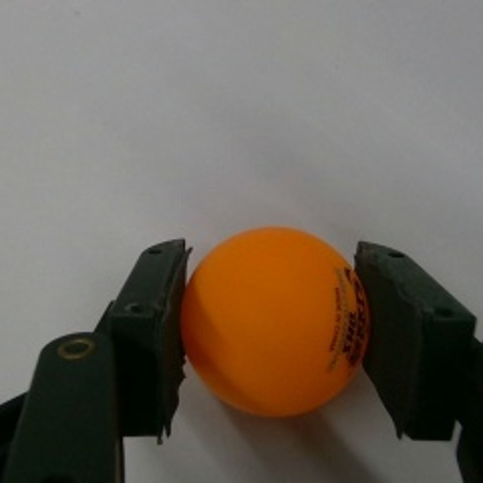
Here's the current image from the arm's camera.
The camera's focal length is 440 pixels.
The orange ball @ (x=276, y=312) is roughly 0.031 meters across.
